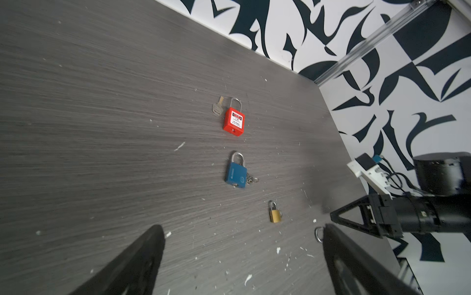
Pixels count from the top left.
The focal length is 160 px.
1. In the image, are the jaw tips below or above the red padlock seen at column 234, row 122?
Below.
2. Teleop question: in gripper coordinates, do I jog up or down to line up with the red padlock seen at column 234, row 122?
Down.
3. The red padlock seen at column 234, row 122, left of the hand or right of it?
Left.
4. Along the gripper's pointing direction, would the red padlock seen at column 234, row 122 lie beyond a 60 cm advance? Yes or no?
No.
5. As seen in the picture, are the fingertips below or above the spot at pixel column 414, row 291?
Above.
